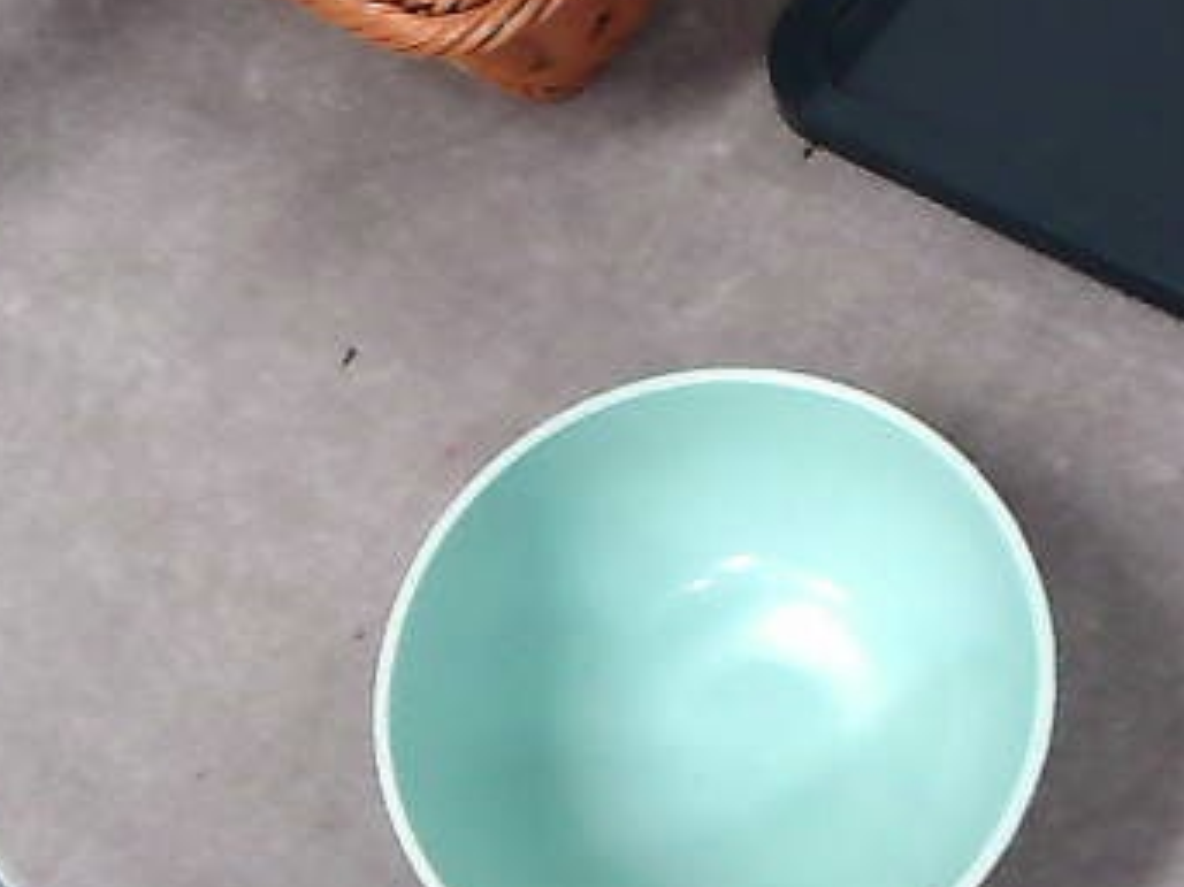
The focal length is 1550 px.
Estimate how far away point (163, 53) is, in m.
0.457
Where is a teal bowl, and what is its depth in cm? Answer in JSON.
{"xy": [716, 678], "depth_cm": 31.6}
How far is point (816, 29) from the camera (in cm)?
37.2
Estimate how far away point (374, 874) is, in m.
0.338
